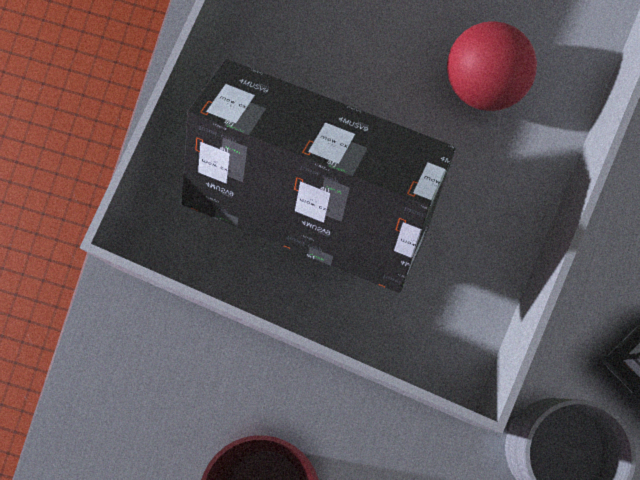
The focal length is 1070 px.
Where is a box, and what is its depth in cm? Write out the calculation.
Position in the image: (312, 173)
Opposite edges: (186, 127), (430, 221)
Apparent span = sqrt((430 - 186)**2 + (221 - 127)**2) = 261 px
True span ~ 16.8 cm
Distance from the camera = focal length * true span / apparent span = 1070 * 16.8 / 261 = 68.9 cm
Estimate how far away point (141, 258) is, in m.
0.82
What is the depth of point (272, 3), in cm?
84.7
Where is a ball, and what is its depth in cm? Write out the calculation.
Position in the image: (492, 66)
Opposite edges: (447, 66), (536, 66)
Apparent span = 536 - 447 = 89 px
True span ~ 6.5 cm
Distance from the camera = focal length * true span / apparent span = 1070 * 6.5 / 89 = 78.1 cm
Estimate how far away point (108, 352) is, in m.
0.81
